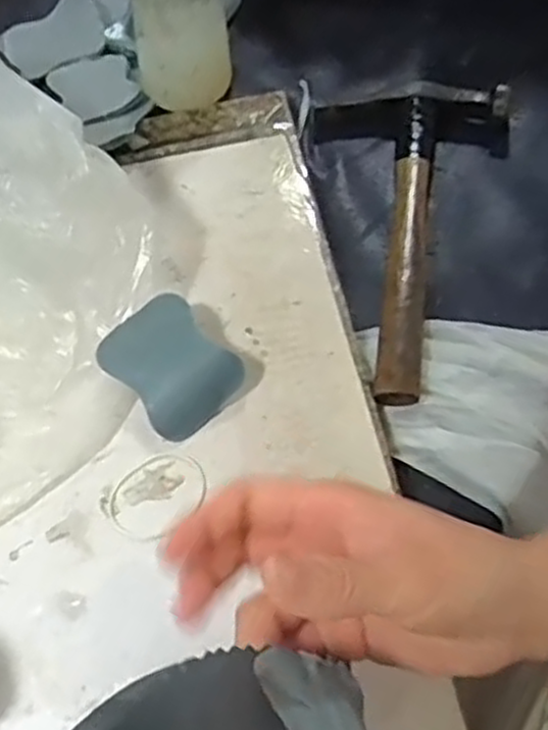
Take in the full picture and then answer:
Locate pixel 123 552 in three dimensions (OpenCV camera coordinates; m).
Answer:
(-0.077, 0.097, 0.398)

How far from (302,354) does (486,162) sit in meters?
0.191

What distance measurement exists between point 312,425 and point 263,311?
0.080 metres

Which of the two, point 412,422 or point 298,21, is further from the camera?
point 298,21

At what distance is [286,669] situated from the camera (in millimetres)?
249

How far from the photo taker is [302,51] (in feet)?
1.930

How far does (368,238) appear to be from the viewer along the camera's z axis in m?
0.516

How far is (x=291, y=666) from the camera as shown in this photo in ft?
0.824

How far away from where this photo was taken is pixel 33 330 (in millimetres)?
446

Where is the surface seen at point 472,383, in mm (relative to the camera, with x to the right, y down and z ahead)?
(108, 12, 443)

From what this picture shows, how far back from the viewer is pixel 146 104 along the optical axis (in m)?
0.563

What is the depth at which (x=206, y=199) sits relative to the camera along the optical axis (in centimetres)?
51.3

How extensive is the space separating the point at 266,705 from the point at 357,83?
464 millimetres

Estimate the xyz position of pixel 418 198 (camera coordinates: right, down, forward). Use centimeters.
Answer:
(8.7, -10.0, 50.0)

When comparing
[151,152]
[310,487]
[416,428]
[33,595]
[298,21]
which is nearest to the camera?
[310,487]

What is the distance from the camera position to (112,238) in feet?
1.465

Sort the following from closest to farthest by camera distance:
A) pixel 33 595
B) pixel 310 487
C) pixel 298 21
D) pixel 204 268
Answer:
pixel 310 487 < pixel 33 595 < pixel 204 268 < pixel 298 21

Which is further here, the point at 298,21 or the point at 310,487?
the point at 298,21

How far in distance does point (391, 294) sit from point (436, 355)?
4.5cm

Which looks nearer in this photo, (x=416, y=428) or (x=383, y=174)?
(x=416, y=428)

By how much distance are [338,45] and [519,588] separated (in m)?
0.436

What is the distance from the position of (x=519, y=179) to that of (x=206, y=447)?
0.889ft

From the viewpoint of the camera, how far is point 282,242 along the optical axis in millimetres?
495
